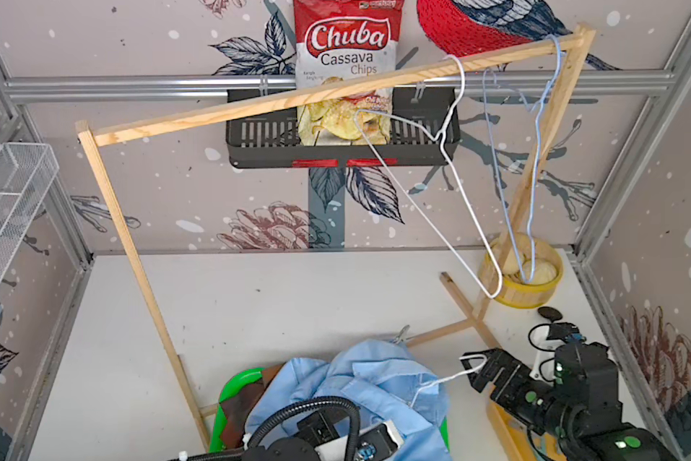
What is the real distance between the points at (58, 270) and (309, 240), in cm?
57.9
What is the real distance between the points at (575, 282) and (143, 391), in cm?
96.4
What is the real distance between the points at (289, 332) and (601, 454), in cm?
64.5
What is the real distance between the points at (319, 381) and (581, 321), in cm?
63.4
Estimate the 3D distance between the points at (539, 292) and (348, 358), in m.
0.487
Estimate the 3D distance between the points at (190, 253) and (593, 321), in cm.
91.7
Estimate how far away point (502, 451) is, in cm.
92.3
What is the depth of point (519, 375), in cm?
71.1
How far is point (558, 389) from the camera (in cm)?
63.4
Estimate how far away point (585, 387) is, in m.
0.598
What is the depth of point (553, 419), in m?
0.655
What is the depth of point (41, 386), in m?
1.076
